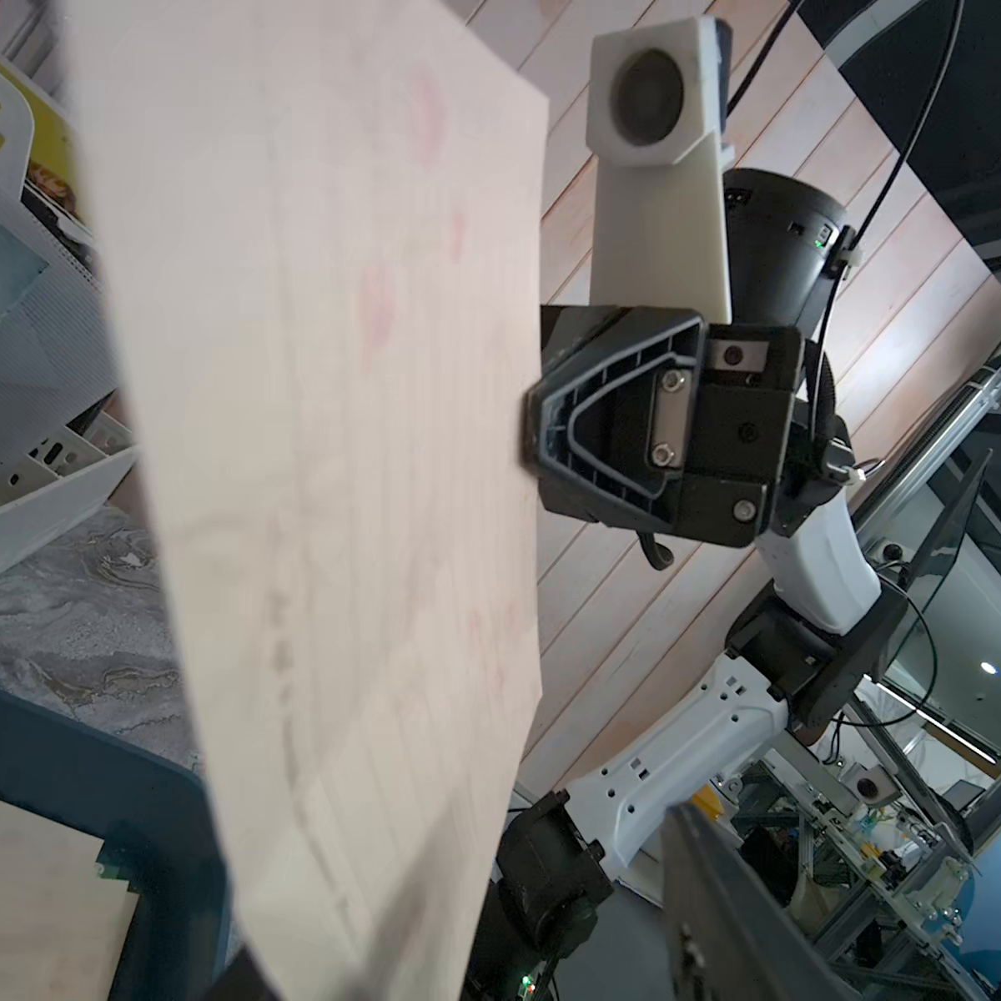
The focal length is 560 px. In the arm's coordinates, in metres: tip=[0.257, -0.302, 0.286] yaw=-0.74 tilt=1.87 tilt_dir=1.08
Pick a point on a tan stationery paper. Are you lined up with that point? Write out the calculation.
Tan stationery paper: at (312, 148)
Spot straight below the gripper: (456, 909)
Gap right in the picture ≈ -0.063 m
Gap up in the picture ≈ -0.045 m (measured in the arm's xy plane; from this camera angle, the point appears above the landing spot)
Picture right, in the arm's axes = (cos(yaw), sin(yaw)) = (cos(-0.74), sin(-0.74)) = (0.738, -0.674)
Picture up, in the arm's axes = (-sin(yaw), cos(yaw)) = (0.674, 0.738)
Move = gap right × picture right + gap up × picture up = -0.063 × (0.738, -0.674) + (-0.045) × (0.674, 0.738) = (-0.077, 0.009) m
New position = tip + move = (0.257, -0.302) + (-0.077, 0.009) = (0.180, -0.293) m
Distance to move = √((-0.077)² + 0.009²) = 0.078 m
Lined up (within 0.02 m)? 0.078 ≥ 0.02, so no
